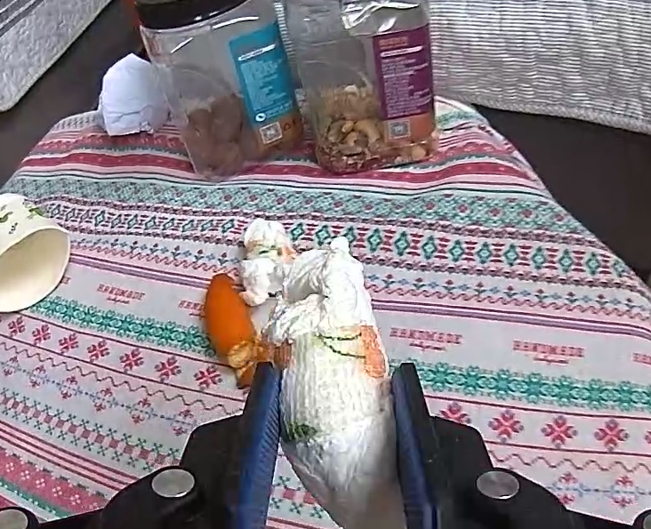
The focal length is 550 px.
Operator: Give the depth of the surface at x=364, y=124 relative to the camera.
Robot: 39 cm
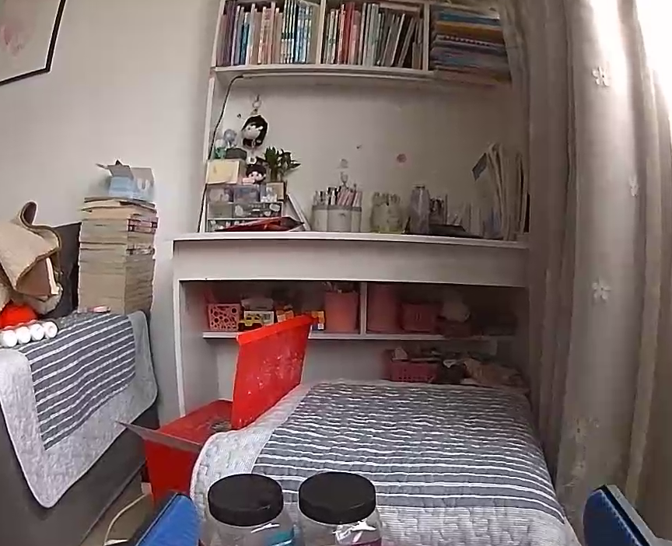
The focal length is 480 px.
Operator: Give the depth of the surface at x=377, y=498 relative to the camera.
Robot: 62 cm
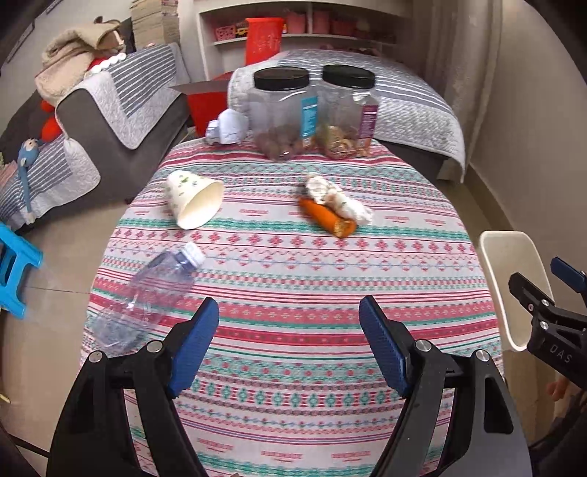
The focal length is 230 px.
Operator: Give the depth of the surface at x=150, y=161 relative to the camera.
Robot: 72 cm
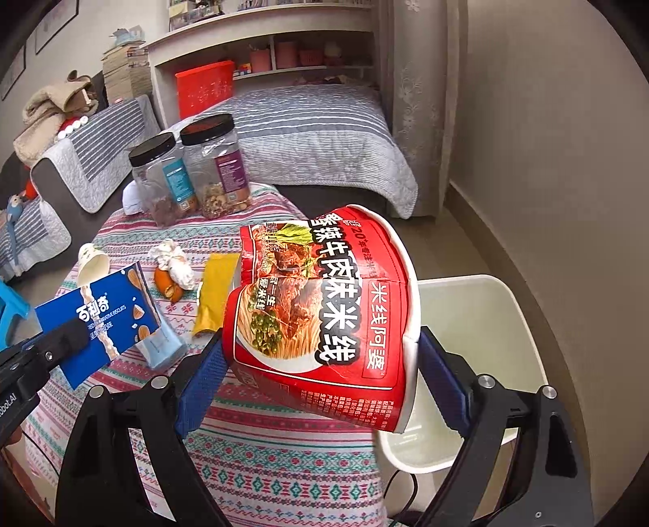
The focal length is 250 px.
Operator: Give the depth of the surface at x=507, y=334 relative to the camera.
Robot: 28 cm
